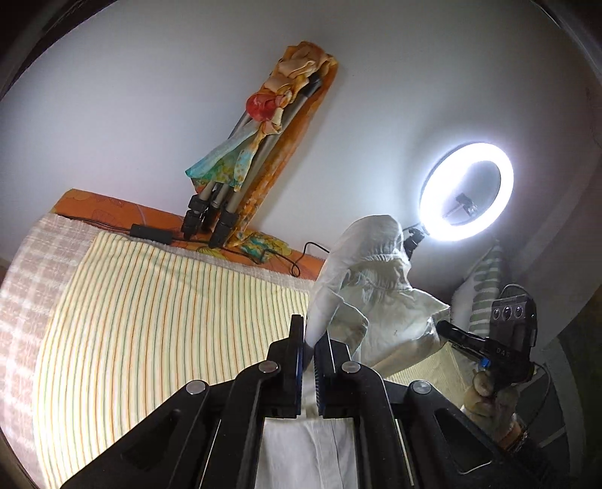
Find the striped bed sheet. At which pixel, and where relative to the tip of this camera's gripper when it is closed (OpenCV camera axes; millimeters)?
(151, 320), offset (-168, 34, 81)

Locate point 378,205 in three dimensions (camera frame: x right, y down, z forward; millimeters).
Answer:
(153, -106, 441)

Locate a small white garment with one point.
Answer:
(380, 301)

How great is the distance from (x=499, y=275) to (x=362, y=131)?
0.84m

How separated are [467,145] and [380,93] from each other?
7.06 inches

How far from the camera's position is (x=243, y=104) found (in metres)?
0.27

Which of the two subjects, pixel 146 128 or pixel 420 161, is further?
pixel 420 161

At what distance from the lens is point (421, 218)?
0.43 meters

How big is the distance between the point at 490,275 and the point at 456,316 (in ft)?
0.73

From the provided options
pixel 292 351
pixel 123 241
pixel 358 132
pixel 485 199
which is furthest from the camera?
pixel 485 199

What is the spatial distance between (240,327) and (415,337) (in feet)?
0.68

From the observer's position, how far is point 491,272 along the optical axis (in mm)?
711

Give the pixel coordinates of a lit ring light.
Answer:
(467,188)

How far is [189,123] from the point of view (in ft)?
0.86

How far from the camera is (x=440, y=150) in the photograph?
1.215ft

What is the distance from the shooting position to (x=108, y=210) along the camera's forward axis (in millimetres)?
270

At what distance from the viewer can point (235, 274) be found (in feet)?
1.11

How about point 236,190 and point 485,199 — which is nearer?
point 236,190

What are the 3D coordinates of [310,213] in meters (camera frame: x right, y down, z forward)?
(0.016, -0.084, 0.429)

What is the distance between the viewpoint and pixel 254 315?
1.010 feet
